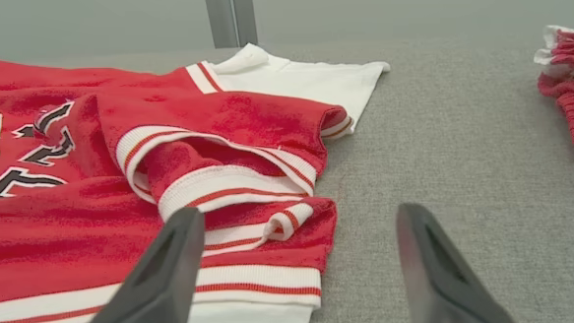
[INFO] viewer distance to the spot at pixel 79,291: 21.3 centimeters.
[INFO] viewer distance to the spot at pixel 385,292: 20.6 centimeters.
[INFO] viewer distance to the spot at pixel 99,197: 24.7 centimeters.
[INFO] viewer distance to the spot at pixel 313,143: 26.8 centimeters.
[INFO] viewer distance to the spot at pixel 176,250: 9.1 centimeters.
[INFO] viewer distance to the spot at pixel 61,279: 22.0 centimeters.
